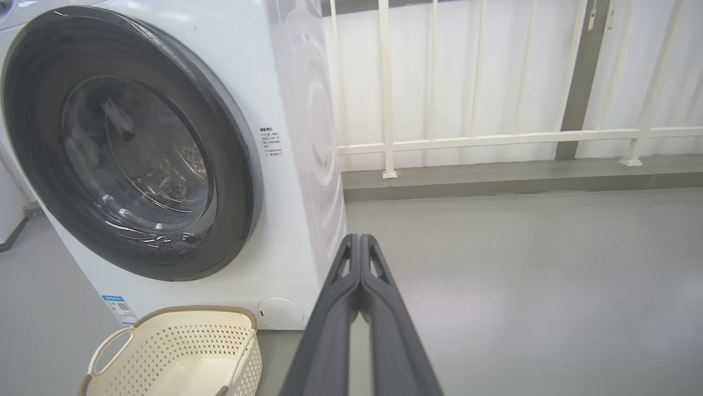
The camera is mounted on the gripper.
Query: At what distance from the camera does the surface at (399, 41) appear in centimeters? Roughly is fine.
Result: 106
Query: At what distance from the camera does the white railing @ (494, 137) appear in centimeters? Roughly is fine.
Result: 114
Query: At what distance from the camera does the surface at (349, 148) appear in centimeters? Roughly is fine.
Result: 115
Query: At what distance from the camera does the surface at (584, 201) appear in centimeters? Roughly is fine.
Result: 104
